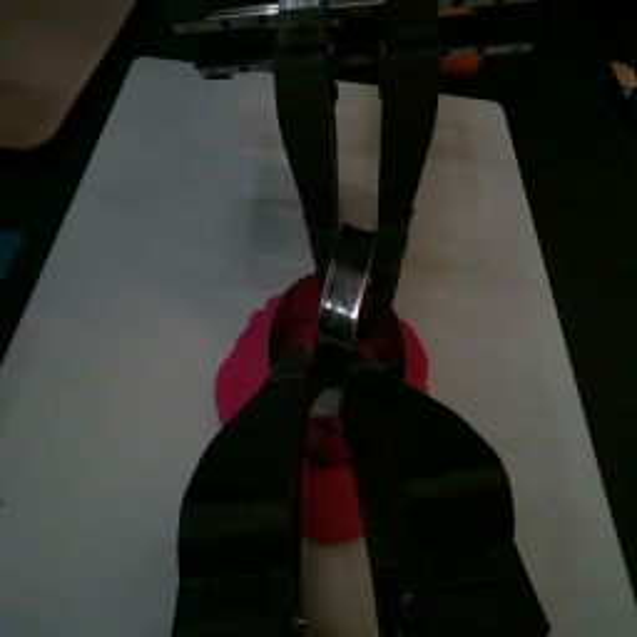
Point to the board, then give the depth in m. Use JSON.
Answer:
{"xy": [150, 250], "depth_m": 0.176}

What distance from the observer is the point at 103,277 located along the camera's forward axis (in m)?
0.169

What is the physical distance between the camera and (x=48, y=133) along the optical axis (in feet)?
0.635

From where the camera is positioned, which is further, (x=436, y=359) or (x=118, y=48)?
(x=118, y=48)

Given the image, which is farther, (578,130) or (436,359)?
(578,130)

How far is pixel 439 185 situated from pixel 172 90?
5.92 inches

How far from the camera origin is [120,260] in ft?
0.566

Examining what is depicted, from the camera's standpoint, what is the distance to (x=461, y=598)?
0.221ft

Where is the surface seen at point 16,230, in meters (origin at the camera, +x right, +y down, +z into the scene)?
(-0.138, -0.032, 0.173)

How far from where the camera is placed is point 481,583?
0.226 feet

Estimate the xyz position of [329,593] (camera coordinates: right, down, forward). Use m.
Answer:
(0.003, 0.069, 0.131)

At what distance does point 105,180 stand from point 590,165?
265mm

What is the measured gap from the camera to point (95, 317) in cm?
16.2

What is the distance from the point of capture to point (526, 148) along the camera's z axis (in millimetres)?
224

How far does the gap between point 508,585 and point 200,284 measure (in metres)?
0.143

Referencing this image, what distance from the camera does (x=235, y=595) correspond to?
0.224 feet

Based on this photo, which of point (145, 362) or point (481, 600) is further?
point (145, 362)

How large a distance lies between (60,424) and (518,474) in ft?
0.583
